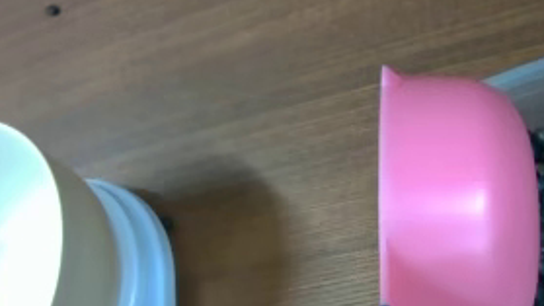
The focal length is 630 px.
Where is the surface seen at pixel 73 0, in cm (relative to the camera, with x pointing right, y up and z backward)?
(-14.9, 11.7, -54.1)

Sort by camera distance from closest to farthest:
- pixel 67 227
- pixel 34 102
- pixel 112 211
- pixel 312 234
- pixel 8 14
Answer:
pixel 67 227, pixel 312 234, pixel 112 211, pixel 34 102, pixel 8 14

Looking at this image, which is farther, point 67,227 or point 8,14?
point 8,14

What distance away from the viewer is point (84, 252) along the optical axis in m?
0.328

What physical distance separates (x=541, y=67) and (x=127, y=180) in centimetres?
28.9

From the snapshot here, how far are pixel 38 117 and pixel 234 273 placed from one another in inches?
8.64

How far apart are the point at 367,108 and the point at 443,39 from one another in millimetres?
60

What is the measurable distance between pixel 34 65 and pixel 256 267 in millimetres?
267

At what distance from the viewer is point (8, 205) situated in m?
0.422

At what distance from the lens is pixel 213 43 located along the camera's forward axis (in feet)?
1.493

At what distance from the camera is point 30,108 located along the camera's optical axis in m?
0.522

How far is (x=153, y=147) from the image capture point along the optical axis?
450 mm

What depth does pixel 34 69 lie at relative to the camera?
0.536 metres

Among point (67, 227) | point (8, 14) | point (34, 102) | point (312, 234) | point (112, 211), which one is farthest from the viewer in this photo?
point (8, 14)

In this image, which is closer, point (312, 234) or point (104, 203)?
point (312, 234)

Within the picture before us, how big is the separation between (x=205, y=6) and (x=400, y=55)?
0.158 meters

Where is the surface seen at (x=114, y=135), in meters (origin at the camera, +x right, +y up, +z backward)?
(-0.105, 0.011, -0.471)

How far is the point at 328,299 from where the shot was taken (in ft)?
1.145

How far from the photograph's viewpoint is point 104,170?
1.524ft

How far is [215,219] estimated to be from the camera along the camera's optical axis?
405 millimetres

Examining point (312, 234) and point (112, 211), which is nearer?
point (312, 234)

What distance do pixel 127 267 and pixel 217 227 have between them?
0.190 ft

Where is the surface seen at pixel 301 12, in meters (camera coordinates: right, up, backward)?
(0.021, 0.092, -0.426)
